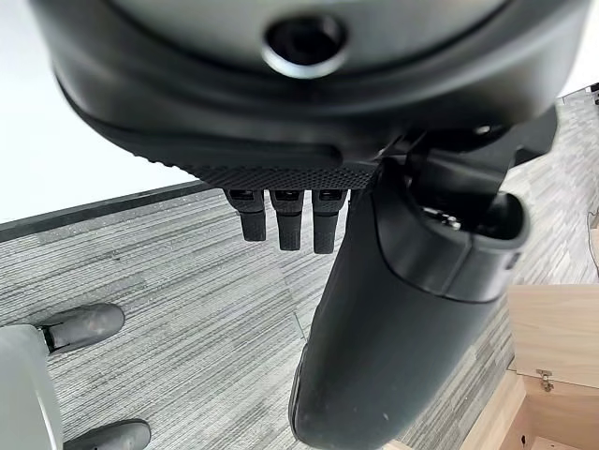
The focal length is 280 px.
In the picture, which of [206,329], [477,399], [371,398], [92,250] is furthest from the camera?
[477,399]

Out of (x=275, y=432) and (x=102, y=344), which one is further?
(x=275, y=432)

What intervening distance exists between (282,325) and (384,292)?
2.258 ft

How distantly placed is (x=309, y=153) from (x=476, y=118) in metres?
0.032

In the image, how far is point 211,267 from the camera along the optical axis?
2.033 feet

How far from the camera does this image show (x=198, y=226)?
1.996 feet

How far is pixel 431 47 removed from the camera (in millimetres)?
44

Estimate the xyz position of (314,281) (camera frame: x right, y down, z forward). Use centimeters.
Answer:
(0.3, 12.2, 77.3)

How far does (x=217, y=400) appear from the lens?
61.6 centimetres

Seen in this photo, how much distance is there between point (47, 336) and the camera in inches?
17.12

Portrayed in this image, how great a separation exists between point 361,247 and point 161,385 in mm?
653

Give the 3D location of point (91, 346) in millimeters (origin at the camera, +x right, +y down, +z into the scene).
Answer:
(-388, 190, 496)

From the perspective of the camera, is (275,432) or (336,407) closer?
(336,407)

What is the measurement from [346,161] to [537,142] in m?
0.040

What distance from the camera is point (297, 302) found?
2.419 feet

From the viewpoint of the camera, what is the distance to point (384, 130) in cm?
5.5

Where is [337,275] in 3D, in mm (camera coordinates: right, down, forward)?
(6, 9, 70)

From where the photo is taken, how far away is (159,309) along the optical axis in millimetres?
559

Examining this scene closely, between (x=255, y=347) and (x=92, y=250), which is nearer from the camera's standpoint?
(x=92, y=250)

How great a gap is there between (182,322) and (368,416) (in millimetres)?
594

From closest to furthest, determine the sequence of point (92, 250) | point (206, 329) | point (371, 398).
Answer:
point (371, 398)
point (92, 250)
point (206, 329)

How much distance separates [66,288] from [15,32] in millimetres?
475

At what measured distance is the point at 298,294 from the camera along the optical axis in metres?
0.741
